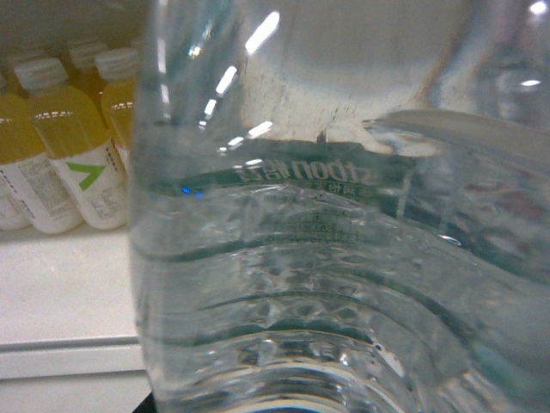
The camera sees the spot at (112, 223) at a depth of 37.3 cm.
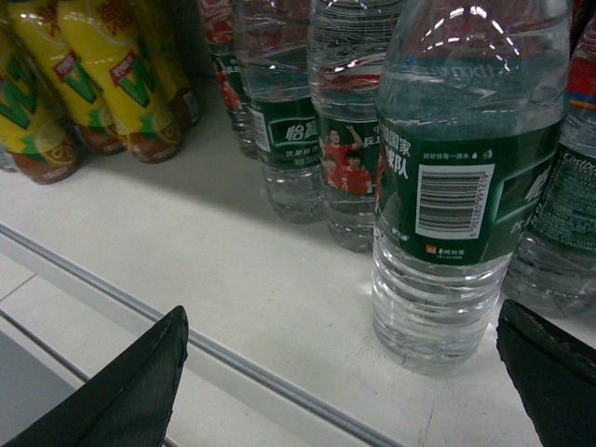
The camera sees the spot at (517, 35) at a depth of 10.2 cm.
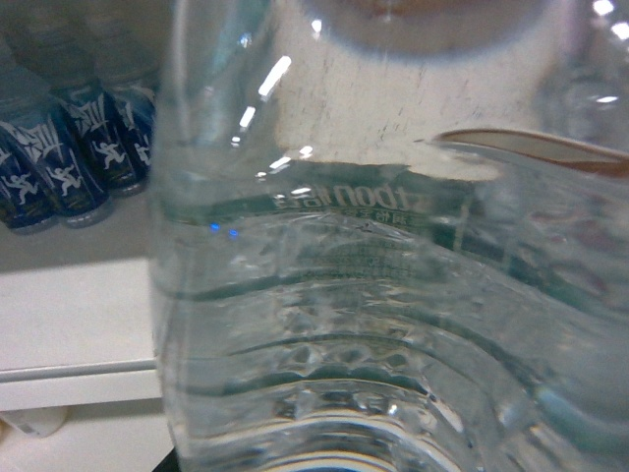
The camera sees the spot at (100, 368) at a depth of 32.3 cm.
